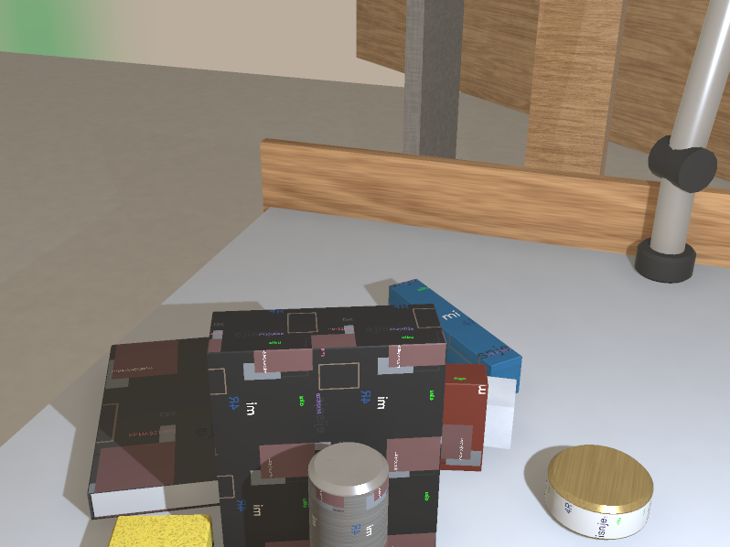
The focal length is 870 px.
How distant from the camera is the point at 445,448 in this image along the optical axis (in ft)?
2.49

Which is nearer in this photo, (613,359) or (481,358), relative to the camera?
(481,358)

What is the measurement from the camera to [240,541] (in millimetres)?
661

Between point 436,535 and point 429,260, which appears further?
point 429,260

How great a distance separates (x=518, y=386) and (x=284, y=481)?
0.32 m

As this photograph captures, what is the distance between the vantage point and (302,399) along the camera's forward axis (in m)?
0.61

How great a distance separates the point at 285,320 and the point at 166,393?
252 mm

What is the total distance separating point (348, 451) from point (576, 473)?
0.763 feet

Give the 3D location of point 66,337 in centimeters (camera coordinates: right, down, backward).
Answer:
(-90.8, 19.6, -264.9)

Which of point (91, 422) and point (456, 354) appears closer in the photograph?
point (91, 422)

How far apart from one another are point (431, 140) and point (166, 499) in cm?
203.3

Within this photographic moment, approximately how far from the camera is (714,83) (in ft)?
3.28

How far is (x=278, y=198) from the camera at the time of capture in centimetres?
130.5

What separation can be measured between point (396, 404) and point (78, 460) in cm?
33.1

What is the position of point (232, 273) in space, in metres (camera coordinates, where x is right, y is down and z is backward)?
(-0.169, -0.001, -1.116)

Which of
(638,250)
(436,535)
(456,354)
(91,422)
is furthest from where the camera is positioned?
(638,250)

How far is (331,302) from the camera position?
104.7cm

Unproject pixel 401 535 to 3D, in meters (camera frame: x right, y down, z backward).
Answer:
(0.028, 0.202, -0.673)

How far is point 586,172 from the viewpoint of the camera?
2705mm

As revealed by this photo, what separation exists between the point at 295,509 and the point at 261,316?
0.491 feet

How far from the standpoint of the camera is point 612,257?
1164 mm

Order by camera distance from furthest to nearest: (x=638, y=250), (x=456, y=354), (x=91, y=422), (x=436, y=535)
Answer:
(x=638, y=250), (x=456, y=354), (x=91, y=422), (x=436, y=535)

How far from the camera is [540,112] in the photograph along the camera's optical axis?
267.0cm
